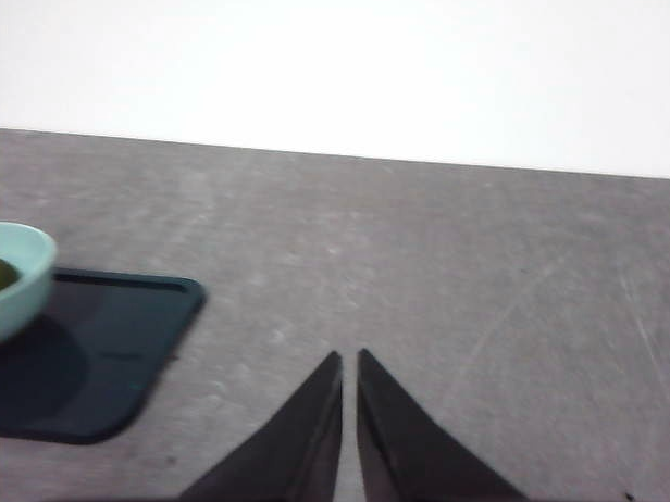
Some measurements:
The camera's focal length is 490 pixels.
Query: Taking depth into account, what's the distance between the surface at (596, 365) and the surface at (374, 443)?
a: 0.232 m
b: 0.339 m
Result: b: 0.339 m
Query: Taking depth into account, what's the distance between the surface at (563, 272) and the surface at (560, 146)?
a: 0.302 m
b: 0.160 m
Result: a: 0.302 m
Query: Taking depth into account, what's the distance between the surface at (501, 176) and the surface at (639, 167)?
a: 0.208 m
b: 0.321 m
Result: a: 0.208 m
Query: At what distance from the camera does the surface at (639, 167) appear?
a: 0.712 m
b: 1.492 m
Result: a: 0.712 m
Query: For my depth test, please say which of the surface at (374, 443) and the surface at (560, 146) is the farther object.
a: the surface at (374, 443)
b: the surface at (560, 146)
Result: b: the surface at (560, 146)
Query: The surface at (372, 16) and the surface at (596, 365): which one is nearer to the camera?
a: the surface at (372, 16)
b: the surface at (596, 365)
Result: b: the surface at (596, 365)
